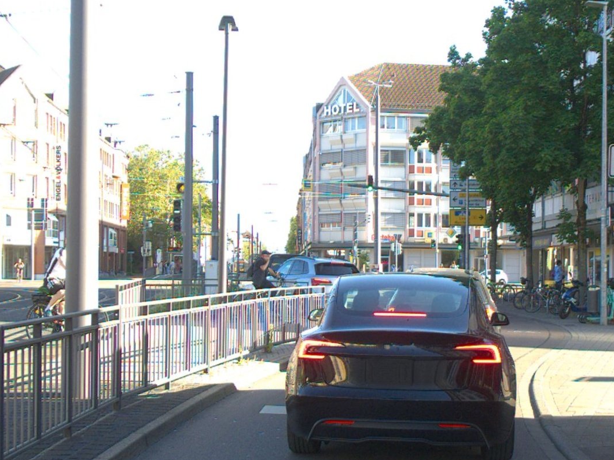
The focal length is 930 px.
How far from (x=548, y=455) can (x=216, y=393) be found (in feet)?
12.9

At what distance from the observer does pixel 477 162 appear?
34.1 m

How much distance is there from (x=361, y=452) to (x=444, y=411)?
3.08ft

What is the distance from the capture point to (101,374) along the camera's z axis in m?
8.22

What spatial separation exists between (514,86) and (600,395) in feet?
71.4

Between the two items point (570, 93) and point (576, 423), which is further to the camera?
point (570, 93)

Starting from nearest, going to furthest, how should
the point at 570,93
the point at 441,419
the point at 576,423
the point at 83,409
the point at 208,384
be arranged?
the point at 441,419 → the point at 83,409 → the point at 576,423 → the point at 208,384 → the point at 570,93

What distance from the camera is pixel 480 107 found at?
1369 inches

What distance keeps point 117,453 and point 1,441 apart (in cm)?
90

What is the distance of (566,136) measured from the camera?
32.2m

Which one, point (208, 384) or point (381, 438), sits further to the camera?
point (208, 384)

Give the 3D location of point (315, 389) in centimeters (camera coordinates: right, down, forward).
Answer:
(6, 113, 689)

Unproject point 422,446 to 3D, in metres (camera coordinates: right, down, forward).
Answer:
(0.95, 1.71, 7.61)

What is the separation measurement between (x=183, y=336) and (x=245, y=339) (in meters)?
2.53

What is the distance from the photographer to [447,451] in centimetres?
722

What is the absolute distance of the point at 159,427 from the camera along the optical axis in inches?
318

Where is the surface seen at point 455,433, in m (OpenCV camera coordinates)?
(1.09, 1.43, 6.78)

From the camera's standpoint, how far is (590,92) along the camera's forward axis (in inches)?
1076

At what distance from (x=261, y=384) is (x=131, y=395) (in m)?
2.84

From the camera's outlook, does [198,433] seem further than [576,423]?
No

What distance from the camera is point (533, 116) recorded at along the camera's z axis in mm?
27713

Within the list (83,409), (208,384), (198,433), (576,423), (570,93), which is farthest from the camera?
(570,93)

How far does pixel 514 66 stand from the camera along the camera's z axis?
28.9 meters
